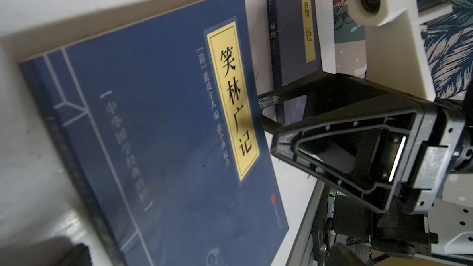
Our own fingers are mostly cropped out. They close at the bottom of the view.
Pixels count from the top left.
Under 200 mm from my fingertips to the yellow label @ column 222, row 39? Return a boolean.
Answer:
true
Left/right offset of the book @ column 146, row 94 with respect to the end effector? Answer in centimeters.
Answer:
left by 2.3 cm
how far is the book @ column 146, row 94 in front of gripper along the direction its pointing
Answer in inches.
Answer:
about 1.4 in
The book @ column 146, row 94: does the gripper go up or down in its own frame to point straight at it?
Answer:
up
